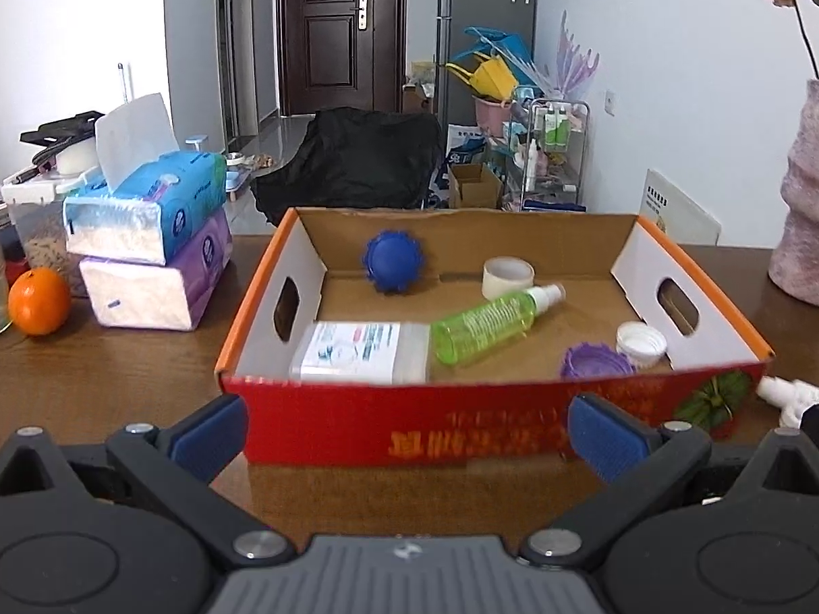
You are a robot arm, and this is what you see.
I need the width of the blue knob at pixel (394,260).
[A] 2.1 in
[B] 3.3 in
[A]
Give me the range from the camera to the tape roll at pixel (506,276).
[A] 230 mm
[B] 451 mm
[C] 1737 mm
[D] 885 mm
[B]
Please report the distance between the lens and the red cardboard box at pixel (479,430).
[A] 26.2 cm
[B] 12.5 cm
[A]
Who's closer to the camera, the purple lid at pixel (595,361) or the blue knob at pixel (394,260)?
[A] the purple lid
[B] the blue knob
[A]
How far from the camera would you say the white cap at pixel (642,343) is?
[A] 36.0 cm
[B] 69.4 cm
[A]
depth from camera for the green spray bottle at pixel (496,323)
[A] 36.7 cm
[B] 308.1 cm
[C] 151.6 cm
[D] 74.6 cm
[A]
